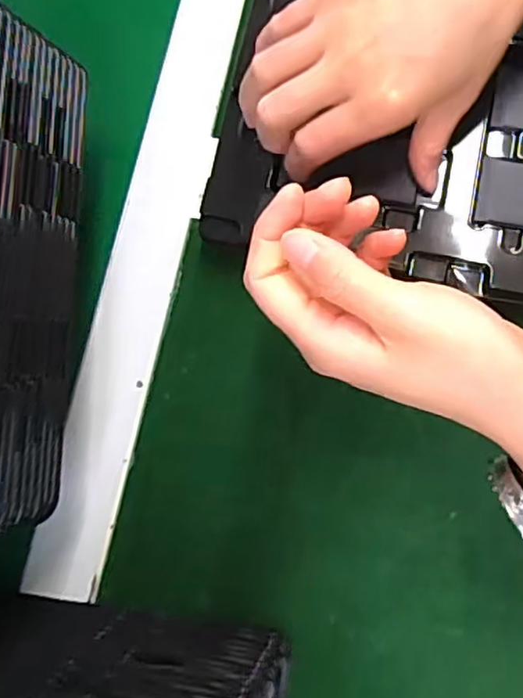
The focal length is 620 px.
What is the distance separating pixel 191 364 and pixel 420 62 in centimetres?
21.1

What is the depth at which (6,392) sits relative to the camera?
329 mm

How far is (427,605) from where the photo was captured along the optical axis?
35.1 cm

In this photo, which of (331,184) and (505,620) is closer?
(331,184)

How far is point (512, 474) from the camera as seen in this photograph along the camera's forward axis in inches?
10.50

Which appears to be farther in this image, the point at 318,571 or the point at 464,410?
the point at 318,571

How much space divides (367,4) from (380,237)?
107 millimetres

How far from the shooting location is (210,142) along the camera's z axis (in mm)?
374

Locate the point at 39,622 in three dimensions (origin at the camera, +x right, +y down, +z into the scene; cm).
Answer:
(-9.9, 12.1, 36.9)

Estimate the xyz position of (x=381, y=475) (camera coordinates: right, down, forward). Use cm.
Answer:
(7.0, 6.4, 36.1)

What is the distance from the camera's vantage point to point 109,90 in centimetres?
48.8

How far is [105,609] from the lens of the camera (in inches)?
14.98

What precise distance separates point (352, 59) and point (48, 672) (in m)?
0.29

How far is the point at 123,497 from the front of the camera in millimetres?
386

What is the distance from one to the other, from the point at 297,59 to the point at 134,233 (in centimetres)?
16.4

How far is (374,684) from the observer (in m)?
0.36

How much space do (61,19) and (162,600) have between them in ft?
1.30

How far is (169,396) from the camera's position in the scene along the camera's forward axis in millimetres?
380

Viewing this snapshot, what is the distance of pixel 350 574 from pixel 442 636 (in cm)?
5.5

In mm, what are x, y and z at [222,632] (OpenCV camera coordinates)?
(-13, 133, 366)

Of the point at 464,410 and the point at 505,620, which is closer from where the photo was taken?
the point at 464,410
